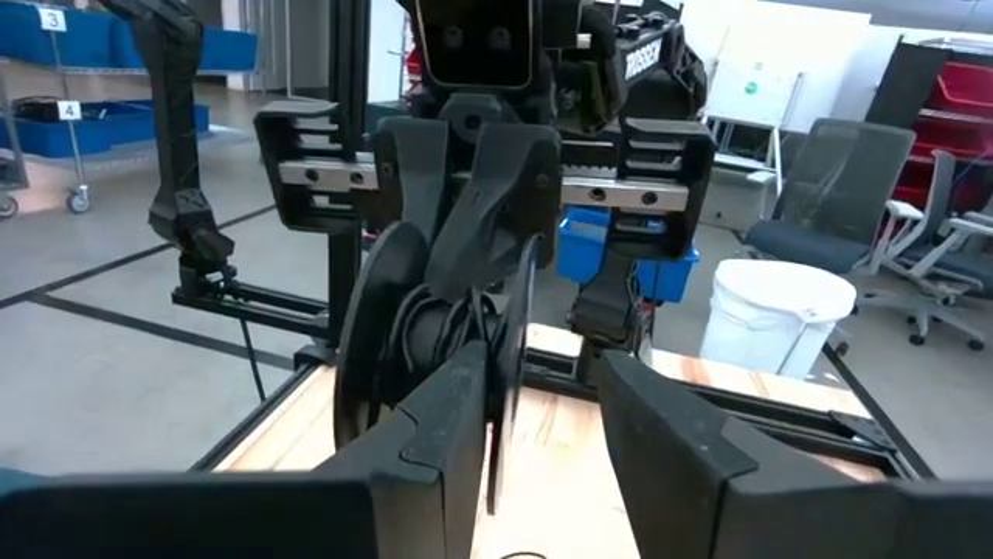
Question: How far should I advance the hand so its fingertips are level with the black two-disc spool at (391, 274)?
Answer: Roughly 2.6cm ahead of the tips.

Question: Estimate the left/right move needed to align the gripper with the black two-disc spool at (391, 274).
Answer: Maybe 3.8cm to the left.

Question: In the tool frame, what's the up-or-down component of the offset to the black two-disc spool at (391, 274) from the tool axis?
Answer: Approximately 1.2cm up.

